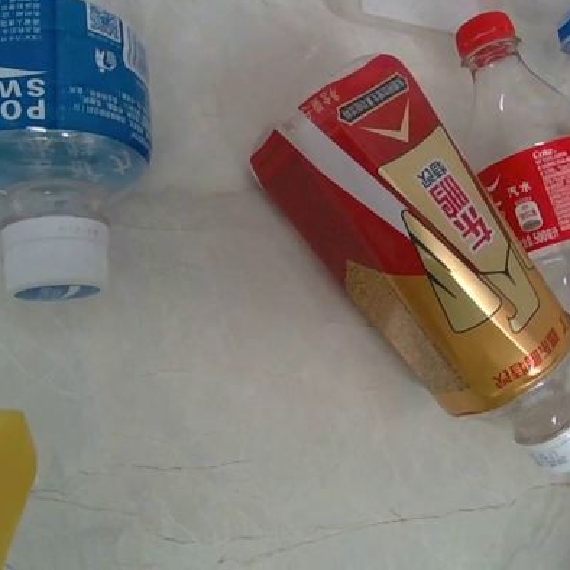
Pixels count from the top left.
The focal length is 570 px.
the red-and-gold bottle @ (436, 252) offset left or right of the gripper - 44 mm to the right
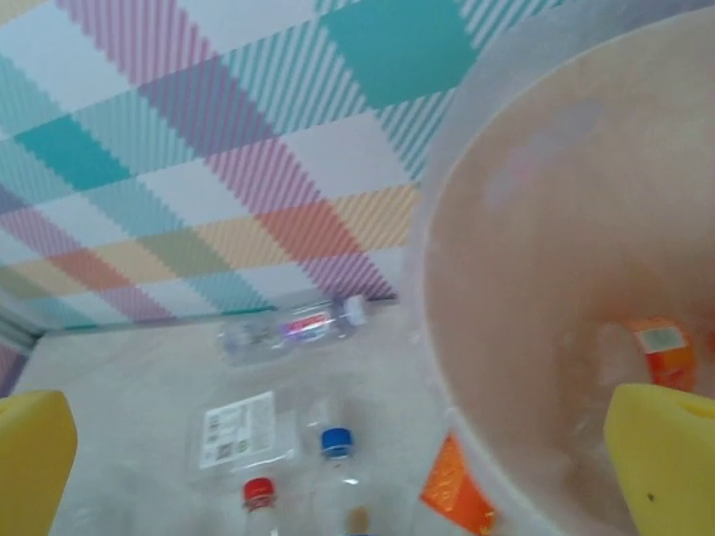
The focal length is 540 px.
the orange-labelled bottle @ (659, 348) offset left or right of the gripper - 228 mm to the right
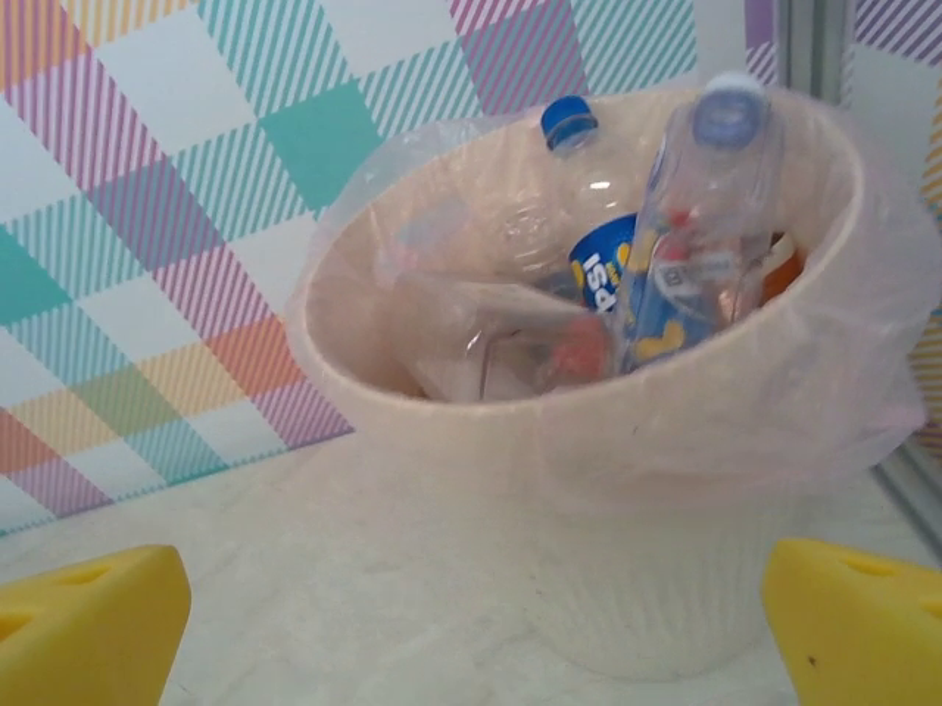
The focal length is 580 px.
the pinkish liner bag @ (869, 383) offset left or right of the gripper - 125 mm to the right
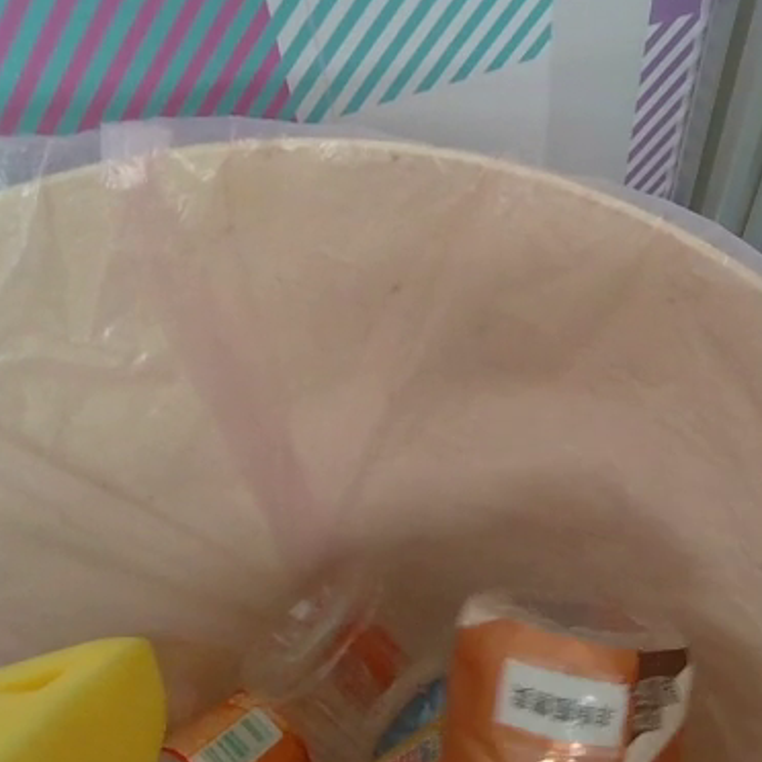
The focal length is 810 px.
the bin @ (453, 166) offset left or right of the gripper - 9 mm to the left
